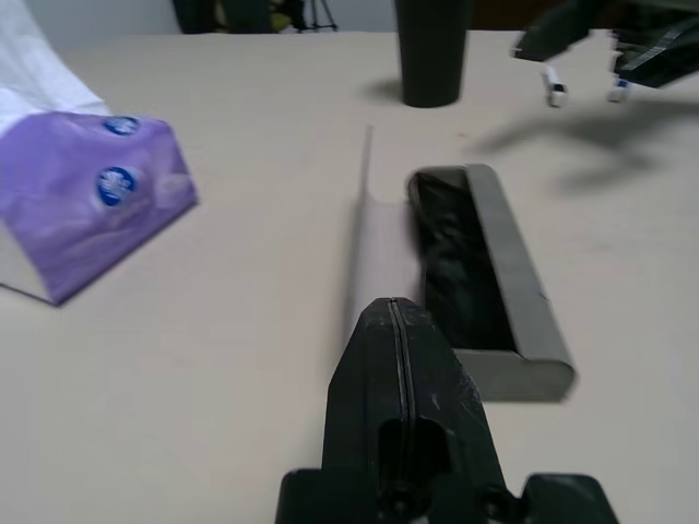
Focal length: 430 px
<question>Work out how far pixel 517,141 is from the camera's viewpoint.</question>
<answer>34.3 cm from the camera.</answer>
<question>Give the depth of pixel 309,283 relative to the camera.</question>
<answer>Approximately 23.1 cm.</answer>
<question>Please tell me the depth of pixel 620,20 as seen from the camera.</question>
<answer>Somewhere near 26.5 cm.</answer>
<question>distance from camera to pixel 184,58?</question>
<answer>It's roughly 74.5 cm from the lens.</answer>
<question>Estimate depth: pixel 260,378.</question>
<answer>18.5 cm from the camera.</answer>
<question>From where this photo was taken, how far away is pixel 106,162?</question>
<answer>24.7 cm, roughly.</answer>
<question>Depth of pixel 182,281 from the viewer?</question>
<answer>24.4 cm, roughly.</answer>
